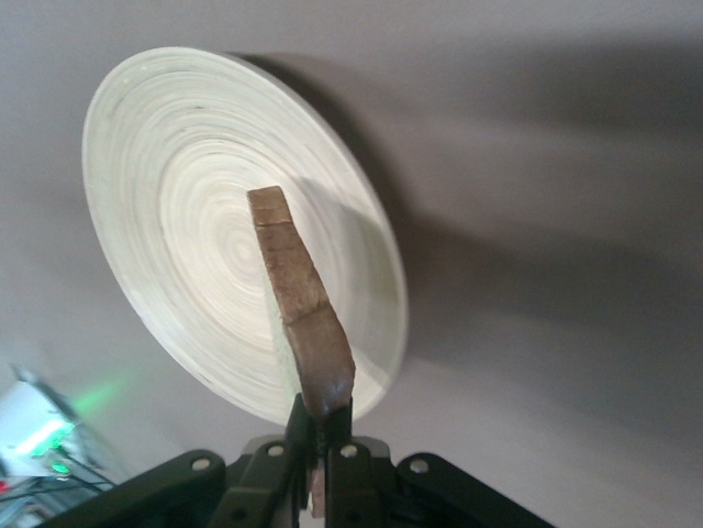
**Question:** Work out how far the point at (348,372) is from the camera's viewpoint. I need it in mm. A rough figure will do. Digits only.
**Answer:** 148

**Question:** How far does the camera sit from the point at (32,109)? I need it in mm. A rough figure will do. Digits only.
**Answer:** 419

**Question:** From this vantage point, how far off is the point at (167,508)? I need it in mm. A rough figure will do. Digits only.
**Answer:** 96

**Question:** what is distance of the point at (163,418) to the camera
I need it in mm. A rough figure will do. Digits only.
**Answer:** 595

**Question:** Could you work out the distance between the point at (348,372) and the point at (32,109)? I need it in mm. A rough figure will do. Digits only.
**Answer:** 461

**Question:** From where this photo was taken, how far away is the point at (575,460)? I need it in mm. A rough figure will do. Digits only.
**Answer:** 290

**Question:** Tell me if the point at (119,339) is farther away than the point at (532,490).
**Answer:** Yes.

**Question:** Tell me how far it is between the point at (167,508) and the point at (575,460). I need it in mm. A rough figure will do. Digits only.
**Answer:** 286

